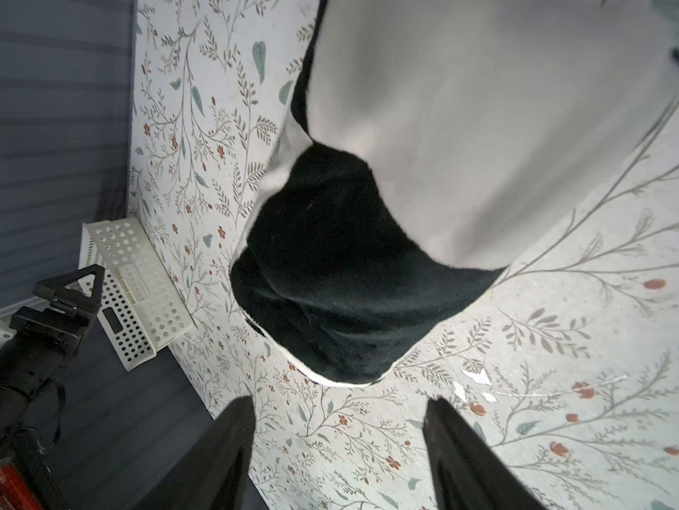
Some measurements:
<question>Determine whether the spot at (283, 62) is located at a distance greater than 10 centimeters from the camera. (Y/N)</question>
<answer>Y.</answer>
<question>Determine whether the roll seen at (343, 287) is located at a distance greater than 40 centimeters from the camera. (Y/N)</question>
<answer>N.</answer>
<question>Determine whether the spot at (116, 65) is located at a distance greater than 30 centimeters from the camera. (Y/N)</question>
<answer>Y.</answer>
